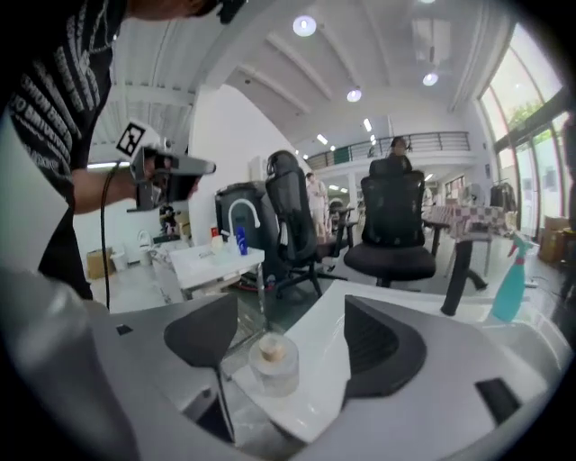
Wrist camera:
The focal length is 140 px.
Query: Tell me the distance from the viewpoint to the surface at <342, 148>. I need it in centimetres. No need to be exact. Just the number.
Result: 566
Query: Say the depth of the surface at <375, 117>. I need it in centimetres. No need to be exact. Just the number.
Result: 471
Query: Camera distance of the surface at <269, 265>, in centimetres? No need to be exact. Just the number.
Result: 136
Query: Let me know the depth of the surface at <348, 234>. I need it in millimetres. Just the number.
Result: 943
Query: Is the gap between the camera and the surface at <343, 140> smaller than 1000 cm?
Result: Yes
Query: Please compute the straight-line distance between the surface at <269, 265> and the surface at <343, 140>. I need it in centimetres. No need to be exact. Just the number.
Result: 726
